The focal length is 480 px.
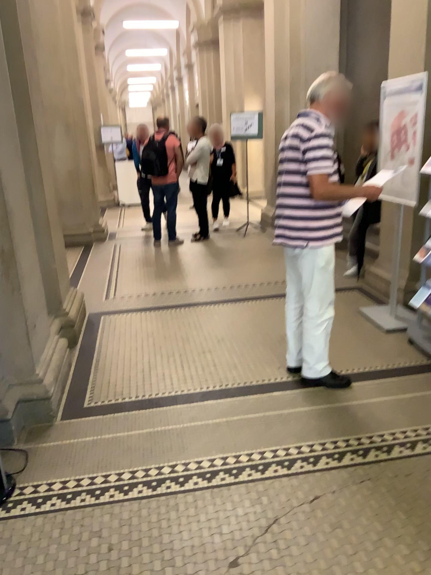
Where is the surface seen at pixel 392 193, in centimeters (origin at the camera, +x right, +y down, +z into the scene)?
(134, -70, 363)

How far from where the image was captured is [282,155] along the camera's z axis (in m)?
2.63

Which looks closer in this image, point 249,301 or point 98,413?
point 98,413

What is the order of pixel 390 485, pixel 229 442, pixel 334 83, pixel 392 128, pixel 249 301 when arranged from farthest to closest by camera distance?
pixel 249 301 > pixel 392 128 > pixel 334 83 > pixel 229 442 > pixel 390 485

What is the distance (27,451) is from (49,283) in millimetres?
1312

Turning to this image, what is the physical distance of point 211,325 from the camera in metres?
3.93

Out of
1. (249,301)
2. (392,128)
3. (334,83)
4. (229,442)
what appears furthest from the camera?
(249,301)

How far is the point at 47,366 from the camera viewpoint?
2.83 m

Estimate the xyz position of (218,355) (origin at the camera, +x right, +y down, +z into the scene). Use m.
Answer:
(0.01, 0.49, 3.41)

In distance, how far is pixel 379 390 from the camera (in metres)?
2.84

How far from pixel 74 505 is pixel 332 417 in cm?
138

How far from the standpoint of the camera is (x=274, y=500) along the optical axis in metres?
2.03

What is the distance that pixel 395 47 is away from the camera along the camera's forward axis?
149 inches

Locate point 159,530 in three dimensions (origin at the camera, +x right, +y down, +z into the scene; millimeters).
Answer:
(-228, 976, 1908)

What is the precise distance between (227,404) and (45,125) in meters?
2.49

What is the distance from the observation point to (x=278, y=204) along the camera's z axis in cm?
269

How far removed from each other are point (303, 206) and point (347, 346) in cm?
128

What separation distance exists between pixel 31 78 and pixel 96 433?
2504 mm

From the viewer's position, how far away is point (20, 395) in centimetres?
260

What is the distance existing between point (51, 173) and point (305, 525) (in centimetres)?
305

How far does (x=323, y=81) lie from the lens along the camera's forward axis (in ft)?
8.76

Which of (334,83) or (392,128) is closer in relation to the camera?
(334,83)

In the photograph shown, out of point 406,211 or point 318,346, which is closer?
point 318,346
